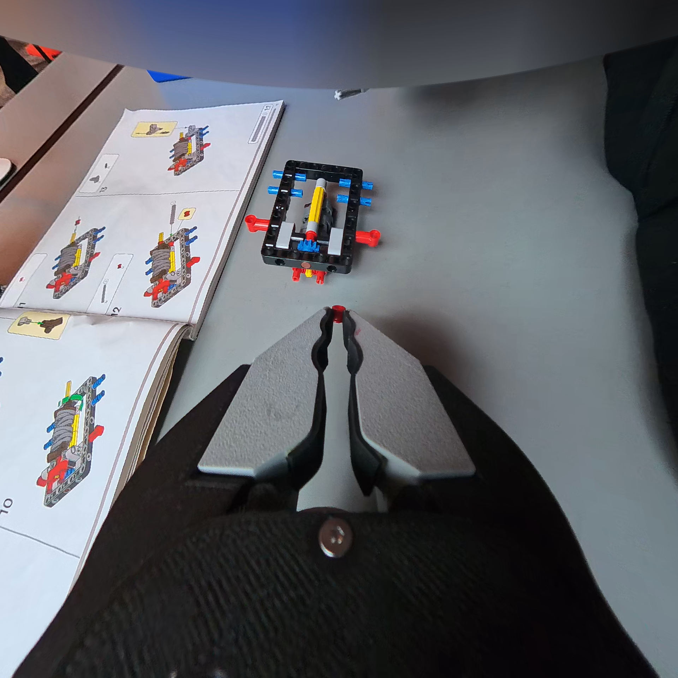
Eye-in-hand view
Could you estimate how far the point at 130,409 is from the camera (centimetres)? Maybe 16.2 cm.
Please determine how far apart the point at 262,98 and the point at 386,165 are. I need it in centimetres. It comes to 18.6 cm.
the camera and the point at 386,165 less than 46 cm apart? Yes.
